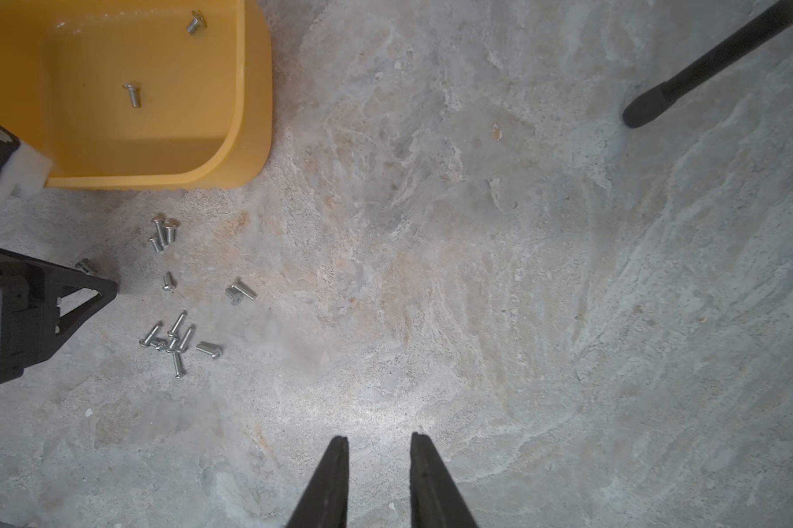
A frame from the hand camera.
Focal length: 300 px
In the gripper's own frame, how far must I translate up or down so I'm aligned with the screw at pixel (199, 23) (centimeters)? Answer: Up by 15.6 centimetres
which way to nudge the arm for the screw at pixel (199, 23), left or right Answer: Left
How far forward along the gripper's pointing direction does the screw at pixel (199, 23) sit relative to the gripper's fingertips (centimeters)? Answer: 24.7 centimetres
